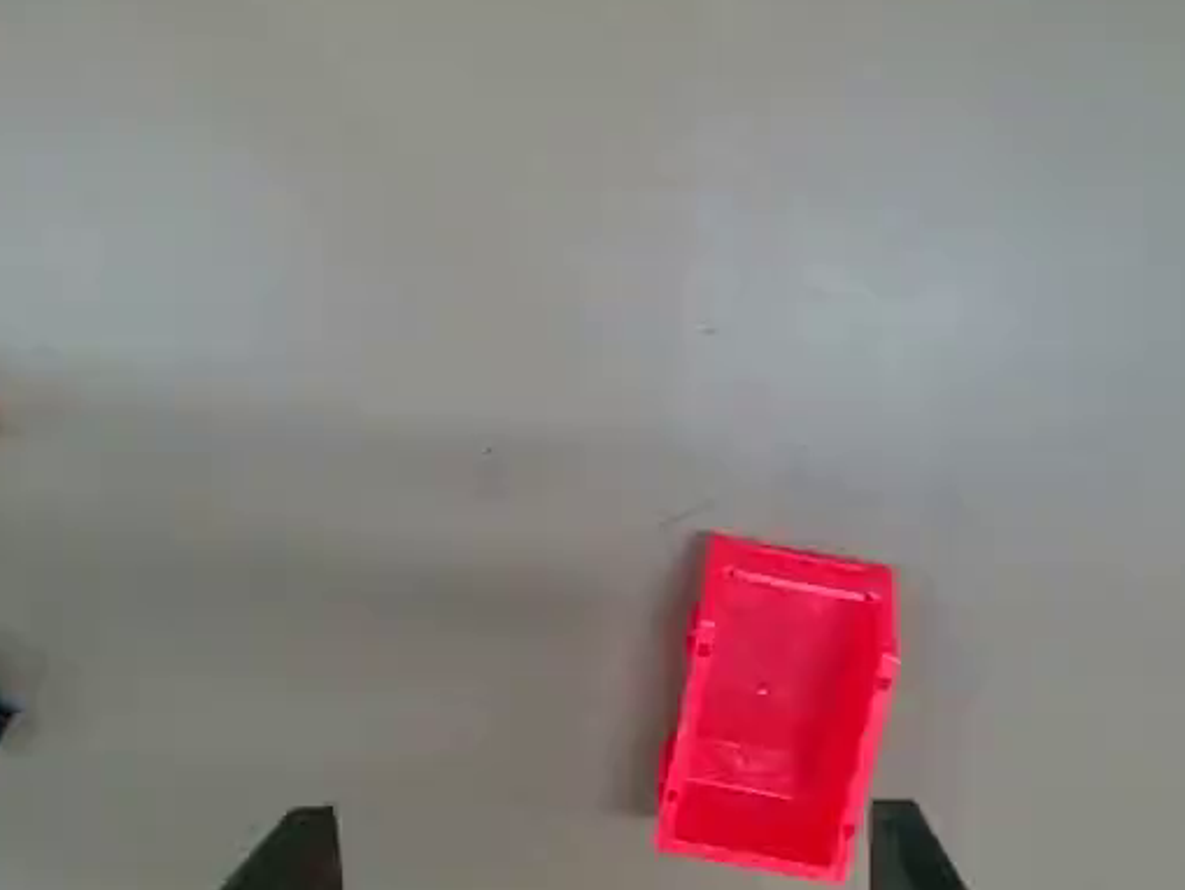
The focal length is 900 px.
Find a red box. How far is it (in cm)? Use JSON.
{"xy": [790, 646], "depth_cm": 55.9}
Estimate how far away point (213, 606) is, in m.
0.575
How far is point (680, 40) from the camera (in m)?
0.518
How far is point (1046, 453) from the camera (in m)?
0.548
